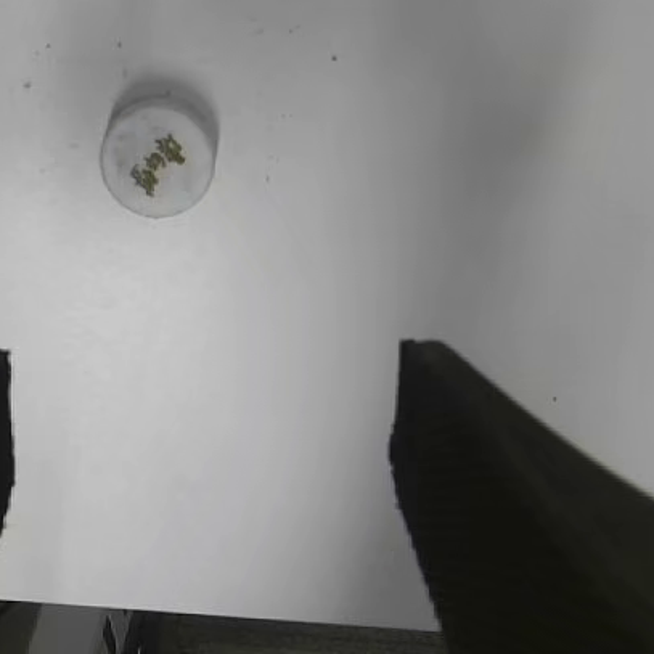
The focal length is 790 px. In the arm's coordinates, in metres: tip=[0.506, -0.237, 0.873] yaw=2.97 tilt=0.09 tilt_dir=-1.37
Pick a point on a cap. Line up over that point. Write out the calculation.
Cap: pixel (159, 159)
Going straight down, the gripper lands at: (213, 212)
Gap right in the picture ≈ -0.013 m
Gap up in the picture ≈ 0.018 m
Picture right, in the arm's axes = (cos(yaw), sin(yaw)) = (cos(2.97), sin(2.97)) = (-0.985, 0.171)
Picture up, in the arm's axes = (-sin(yaw), cos(yaw)) = (-0.171, -0.985)
Move = gap right · picture right + gap up · picture up = -0.013 · (-0.985, 0.171) + 0.018 · (-0.171, -0.985) = (0.010, -0.020) m
Target = tip + move = (0.506, -0.237) + (0.010, -0.020) = (0.516, -0.257) m
Distance to move = √(0.010² + (-0.020)²) = 0.022 m
Lined up to begin with (within 0.02 m)? 0.022 ≥ 0.02, so no
